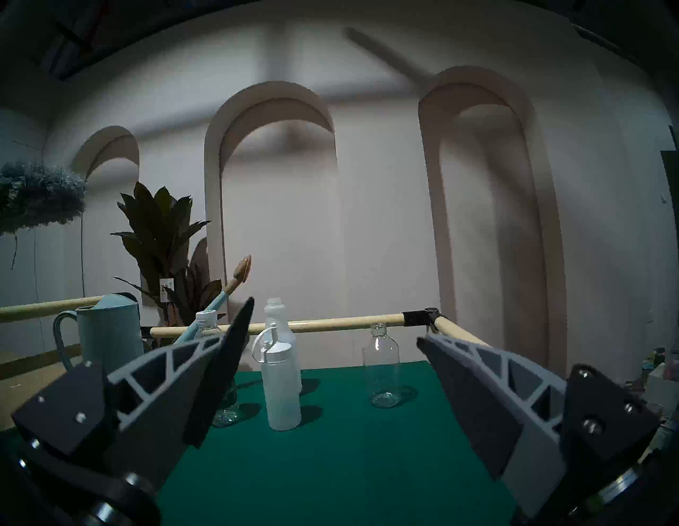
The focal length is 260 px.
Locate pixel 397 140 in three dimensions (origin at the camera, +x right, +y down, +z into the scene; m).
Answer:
(0.353, -0.704, 1.429)

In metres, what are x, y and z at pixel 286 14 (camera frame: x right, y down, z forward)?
(-0.337, -1.718, 1.486)

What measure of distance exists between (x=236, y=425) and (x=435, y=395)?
33.6 centimetres

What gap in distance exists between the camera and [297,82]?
1470 millimetres

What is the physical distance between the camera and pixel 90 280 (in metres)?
1.725

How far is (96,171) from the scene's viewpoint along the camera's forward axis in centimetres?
174.3

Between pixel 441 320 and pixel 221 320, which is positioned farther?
pixel 221 320

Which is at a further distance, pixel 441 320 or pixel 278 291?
pixel 278 291

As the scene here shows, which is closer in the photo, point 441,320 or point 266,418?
point 266,418

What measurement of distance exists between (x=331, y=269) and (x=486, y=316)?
102.2cm

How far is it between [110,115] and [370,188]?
1986 millimetres

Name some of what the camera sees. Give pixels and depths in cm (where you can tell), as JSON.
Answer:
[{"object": "taller white bottle", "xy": [279, 323]}, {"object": "clear bottle", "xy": [384, 367]}, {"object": "back rail", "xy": [330, 324], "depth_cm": 57.9}, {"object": "white pump bottle", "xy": [281, 385], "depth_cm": 36.9}]

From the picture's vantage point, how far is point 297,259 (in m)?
1.638

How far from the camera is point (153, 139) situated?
151.3cm

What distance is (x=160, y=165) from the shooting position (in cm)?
150.4

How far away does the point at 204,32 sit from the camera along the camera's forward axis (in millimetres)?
1520

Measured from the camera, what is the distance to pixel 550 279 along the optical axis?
1.474 m

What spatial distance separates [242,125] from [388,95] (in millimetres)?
982
